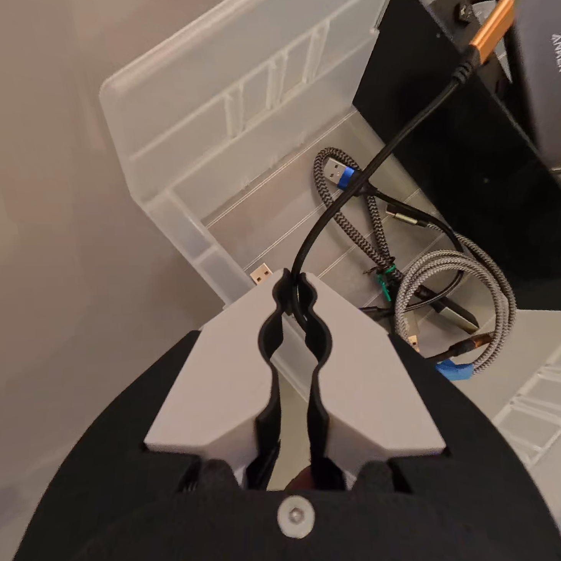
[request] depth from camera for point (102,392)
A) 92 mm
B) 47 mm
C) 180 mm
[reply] C
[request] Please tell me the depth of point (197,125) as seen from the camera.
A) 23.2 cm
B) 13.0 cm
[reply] B
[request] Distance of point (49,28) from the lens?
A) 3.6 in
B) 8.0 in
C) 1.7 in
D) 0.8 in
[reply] B
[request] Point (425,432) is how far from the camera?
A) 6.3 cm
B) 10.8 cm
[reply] A
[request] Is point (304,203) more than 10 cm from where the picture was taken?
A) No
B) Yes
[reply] B
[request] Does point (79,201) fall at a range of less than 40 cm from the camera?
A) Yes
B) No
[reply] A
